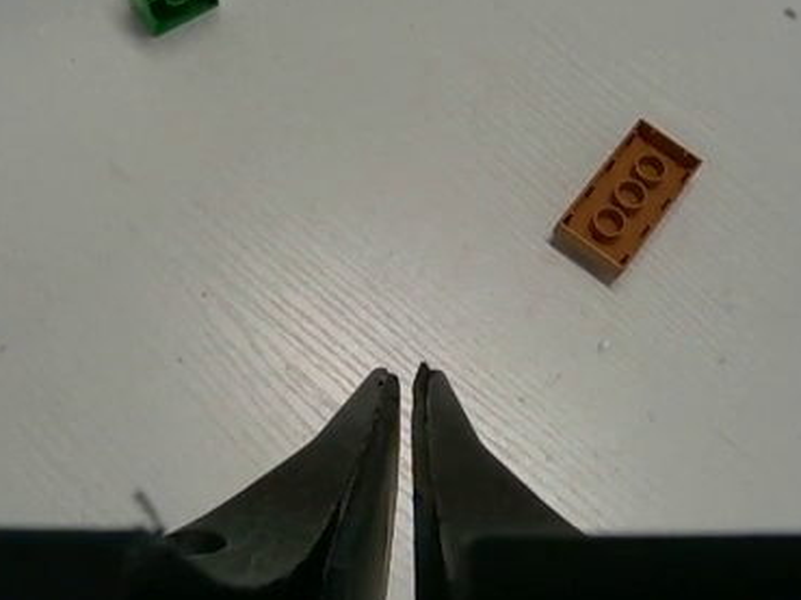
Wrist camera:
Does the orange brick seen at (607,224) measure less than 4.5 centimeters in width? (yes/no)

Yes.

Should the orange brick seen at (607,224) be slid right or left to be centred horizontally, assuming the camera doesn't move?

Left.

